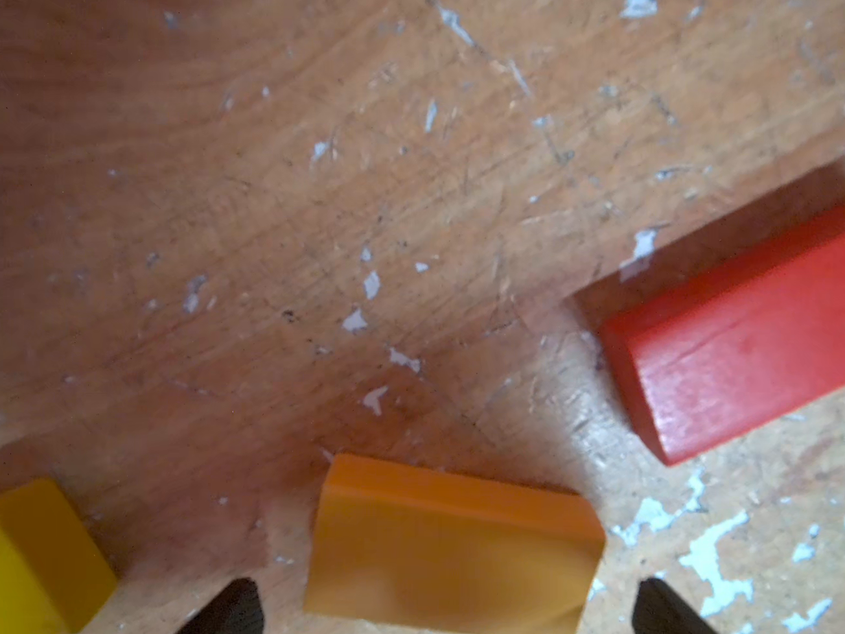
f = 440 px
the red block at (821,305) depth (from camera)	8.3 centimeters
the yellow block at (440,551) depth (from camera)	8.9 centimeters
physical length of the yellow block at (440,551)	5.9 centimeters
